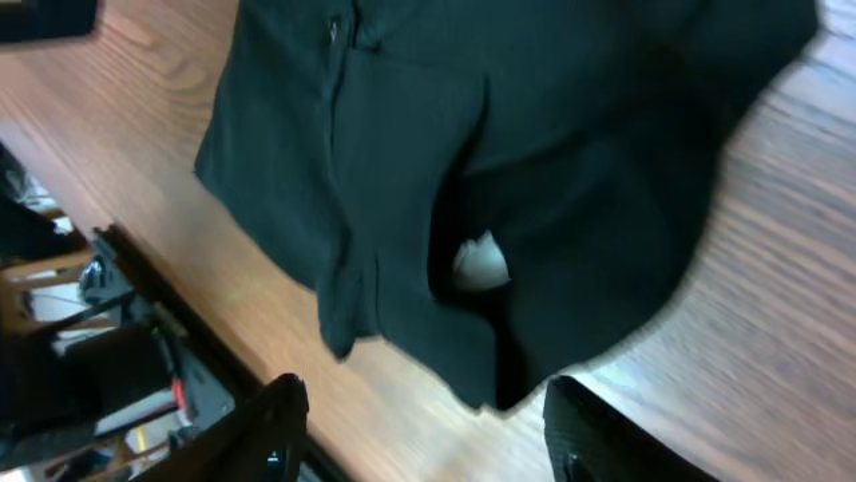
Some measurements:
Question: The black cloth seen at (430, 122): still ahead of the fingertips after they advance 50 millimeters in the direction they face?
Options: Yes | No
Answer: Yes

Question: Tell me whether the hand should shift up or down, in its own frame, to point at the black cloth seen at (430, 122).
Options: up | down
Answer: up

